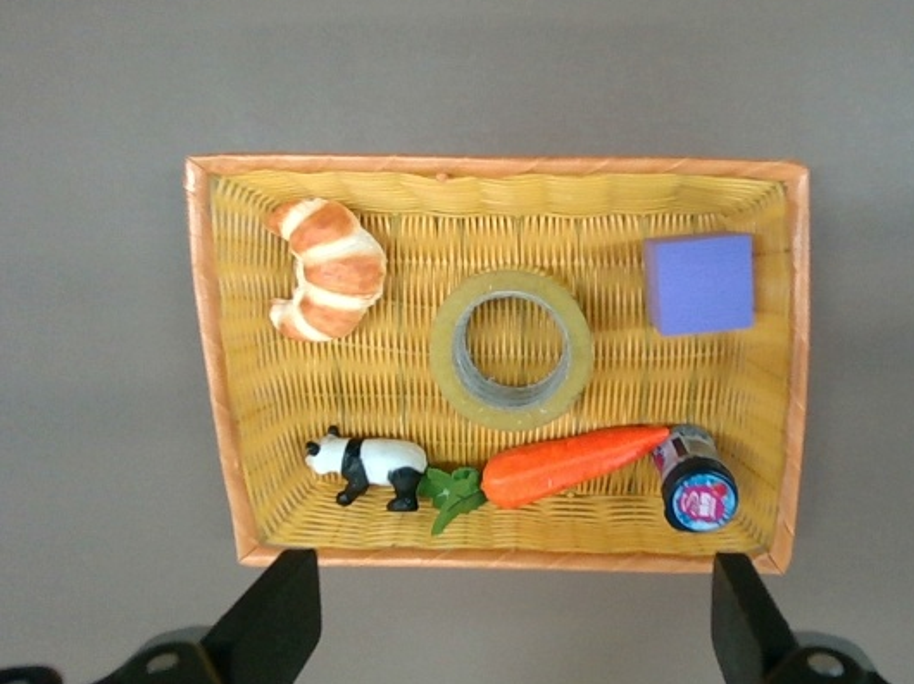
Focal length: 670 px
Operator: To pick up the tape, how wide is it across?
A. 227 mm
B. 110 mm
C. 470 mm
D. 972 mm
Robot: B
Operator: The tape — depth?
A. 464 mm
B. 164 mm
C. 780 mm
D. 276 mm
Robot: A
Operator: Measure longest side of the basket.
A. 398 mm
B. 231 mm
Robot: A
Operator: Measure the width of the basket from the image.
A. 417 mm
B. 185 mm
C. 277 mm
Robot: C
